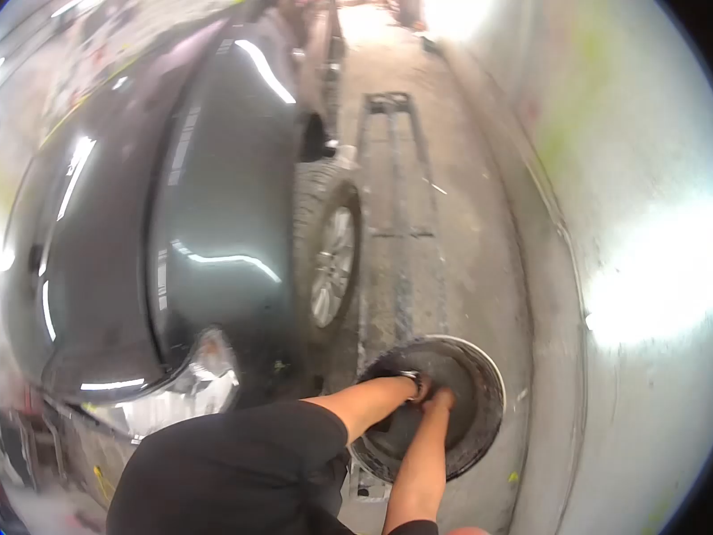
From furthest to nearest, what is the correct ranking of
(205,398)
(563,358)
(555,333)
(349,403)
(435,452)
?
(555,333), (563,358), (205,398), (435,452), (349,403)

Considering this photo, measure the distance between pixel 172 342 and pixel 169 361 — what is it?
3.0cm

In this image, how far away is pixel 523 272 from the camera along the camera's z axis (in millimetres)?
1177

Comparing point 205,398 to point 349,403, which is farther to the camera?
point 205,398

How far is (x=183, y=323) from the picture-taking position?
0.326 m

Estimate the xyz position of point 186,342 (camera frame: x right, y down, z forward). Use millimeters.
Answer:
(-240, 109, 326)

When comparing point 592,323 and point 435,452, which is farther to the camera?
point 592,323

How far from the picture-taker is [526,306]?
1124 mm

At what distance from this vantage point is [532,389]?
94.8 cm

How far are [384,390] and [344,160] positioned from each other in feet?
4.756

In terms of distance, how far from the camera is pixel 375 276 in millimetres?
1369

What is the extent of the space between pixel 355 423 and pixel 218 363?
0.296 meters

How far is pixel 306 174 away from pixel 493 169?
3.793ft

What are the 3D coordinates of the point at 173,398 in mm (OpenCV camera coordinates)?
(-348, 255, 396)

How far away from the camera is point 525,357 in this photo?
105.2cm

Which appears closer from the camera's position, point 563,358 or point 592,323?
point 592,323

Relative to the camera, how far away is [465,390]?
1.839 ft

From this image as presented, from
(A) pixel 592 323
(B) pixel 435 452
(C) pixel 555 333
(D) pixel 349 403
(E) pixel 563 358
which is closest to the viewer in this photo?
(D) pixel 349 403

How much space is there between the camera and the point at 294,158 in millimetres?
502

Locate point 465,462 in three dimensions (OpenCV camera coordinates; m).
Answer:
(0.211, 0.353, 0.379)

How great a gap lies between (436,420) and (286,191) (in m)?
0.519

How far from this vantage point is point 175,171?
1.040ft

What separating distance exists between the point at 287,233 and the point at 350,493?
72.4 centimetres
